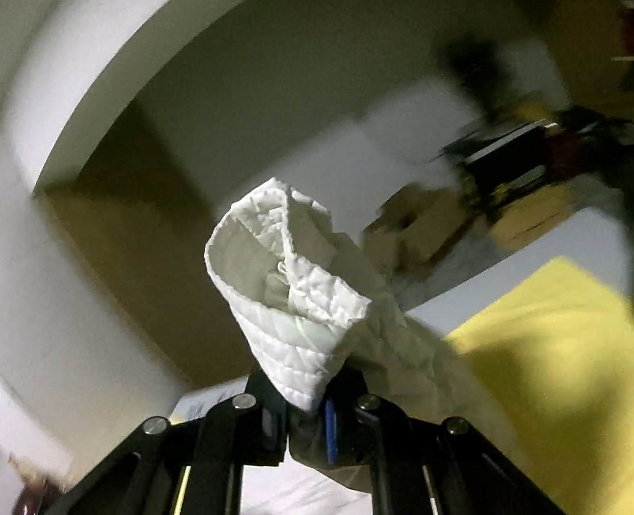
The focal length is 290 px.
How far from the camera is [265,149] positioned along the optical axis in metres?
1.589

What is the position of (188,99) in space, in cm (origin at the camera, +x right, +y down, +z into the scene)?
(-77.7, -98.6, 146.6)

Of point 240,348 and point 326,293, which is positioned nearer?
point 326,293

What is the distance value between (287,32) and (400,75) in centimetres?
67.8

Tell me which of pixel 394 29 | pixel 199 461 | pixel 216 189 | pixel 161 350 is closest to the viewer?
pixel 199 461

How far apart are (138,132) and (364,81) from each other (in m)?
1.373

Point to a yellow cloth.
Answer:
(565, 362)

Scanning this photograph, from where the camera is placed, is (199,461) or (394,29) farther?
(394,29)

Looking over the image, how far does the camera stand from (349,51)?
1.301 m

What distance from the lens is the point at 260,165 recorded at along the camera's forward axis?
1.632 meters

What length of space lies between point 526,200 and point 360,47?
1194 mm

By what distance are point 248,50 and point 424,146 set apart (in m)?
1.158

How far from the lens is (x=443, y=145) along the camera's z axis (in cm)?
148.4

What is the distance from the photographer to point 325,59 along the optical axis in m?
1.334

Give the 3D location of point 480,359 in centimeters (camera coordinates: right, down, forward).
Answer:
(26.1, 15.7, 38.5)

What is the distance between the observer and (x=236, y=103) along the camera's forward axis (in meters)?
1.475

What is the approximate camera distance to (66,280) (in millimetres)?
697

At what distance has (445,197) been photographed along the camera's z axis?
1282 mm
